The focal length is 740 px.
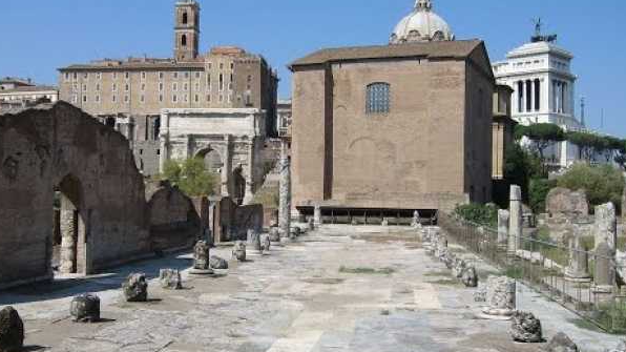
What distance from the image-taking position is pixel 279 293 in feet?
43.5

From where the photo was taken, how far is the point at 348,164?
4213 cm

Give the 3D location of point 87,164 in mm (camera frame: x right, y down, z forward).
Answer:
(-4684, -240, 15301)

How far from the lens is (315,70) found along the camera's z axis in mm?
43081

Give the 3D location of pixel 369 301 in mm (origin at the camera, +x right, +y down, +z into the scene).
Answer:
(960, 2136, 12583)

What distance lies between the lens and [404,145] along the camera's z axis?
41094mm

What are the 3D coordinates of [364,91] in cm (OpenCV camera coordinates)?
(301, -486, 4255)

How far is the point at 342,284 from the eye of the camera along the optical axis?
14872 millimetres

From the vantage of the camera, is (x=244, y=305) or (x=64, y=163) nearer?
(x=244, y=305)

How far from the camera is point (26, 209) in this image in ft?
42.3

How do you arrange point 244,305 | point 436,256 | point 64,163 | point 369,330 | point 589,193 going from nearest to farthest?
1. point 369,330
2. point 244,305
3. point 64,163
4. point 436,256
5. point 589,193

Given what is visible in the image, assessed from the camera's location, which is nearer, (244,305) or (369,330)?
(369,330)

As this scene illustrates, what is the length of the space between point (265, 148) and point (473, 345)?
62.7 meters

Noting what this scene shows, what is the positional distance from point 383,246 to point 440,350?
16.4 m

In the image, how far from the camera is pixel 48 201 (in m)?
13.6

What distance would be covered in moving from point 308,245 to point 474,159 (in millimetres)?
19812

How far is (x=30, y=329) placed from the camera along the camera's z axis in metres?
9.28

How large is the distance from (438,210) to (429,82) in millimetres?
7569

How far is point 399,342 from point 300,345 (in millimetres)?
1224

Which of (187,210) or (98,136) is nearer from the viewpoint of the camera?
(98,136)

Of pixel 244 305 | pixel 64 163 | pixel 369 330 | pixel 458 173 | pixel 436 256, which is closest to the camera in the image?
pixel 369 330

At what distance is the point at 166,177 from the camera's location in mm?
53430

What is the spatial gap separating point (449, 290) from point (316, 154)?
28377mm
